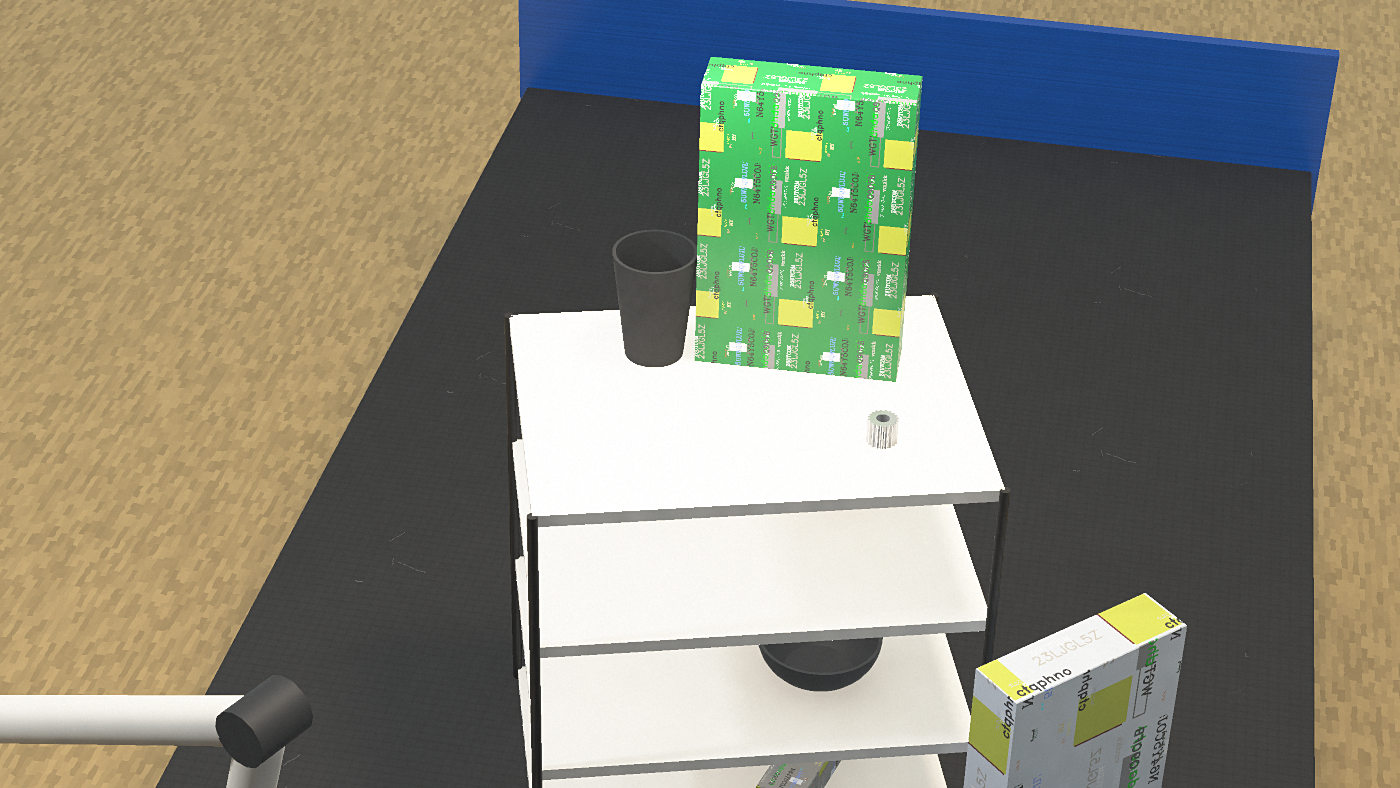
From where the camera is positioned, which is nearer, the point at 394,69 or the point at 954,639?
the point at 954,639

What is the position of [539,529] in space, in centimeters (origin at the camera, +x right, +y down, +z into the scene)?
(-14.6, 12.4, 239.8)

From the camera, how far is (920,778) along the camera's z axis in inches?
100.27

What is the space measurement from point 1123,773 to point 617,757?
45.5cm

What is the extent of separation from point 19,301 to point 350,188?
0.660 m

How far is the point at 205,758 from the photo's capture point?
256.7 cm

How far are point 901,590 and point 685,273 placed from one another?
0.340m

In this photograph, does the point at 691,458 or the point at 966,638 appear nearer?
the point at 691,458

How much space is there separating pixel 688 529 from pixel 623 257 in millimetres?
257

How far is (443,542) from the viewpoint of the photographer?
9.387 feet

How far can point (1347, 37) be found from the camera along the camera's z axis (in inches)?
214.03

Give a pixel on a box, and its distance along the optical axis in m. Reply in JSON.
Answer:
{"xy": [804, 217], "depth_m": 2.276}

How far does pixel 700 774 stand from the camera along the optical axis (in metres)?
2.545

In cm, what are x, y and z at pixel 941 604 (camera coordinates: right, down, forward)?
(21.3, 18.6, 231.9)

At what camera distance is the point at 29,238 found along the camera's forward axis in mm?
4662

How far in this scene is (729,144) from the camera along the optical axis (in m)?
2.247

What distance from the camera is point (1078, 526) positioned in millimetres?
2909

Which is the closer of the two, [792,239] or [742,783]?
[792,239]

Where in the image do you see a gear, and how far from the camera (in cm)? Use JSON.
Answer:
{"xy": [882, 429], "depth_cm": 225.7}
